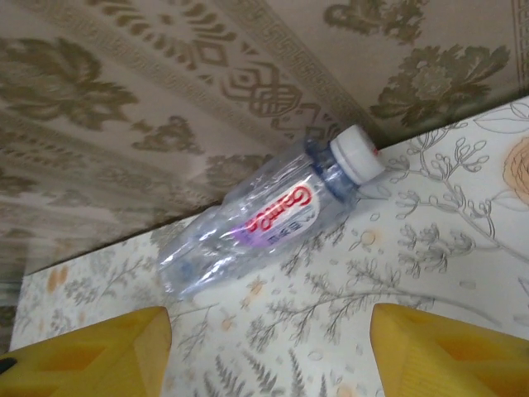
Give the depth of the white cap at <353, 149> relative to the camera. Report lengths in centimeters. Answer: It's 17.4 cm away.
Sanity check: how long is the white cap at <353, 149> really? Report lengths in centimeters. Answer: I'd say 3.1 cm.
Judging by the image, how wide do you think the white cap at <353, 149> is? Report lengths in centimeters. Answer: It measures about 2.1 cm.
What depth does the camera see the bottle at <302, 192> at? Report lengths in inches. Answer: Close to 7.2 in.
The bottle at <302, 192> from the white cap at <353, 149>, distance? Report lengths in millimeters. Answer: About 37 mm.
